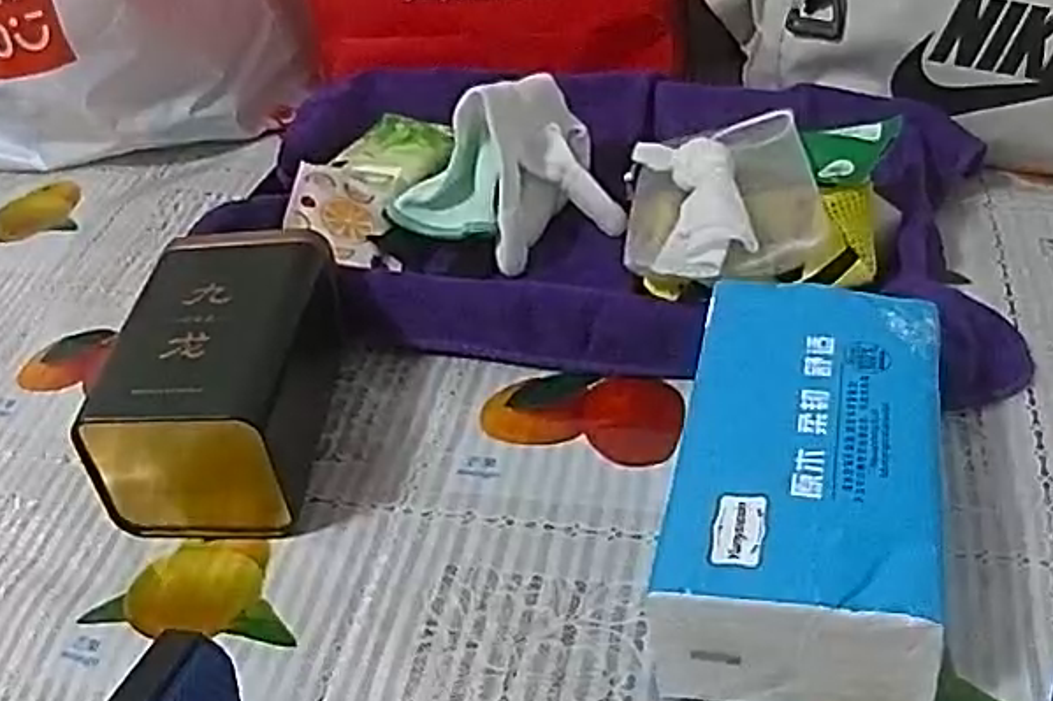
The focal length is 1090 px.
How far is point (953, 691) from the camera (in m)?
0.334
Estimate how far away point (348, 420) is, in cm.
44.5
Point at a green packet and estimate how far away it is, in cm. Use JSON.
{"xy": [405, 148], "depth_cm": 57.1}
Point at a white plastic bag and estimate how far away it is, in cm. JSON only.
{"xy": [92, 13], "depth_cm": 53.9}
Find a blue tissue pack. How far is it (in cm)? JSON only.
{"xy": [795, 584], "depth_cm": 30.3}
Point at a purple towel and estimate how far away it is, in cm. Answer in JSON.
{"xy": [580, 315], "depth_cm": 44.9}
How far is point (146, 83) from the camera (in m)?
0.586
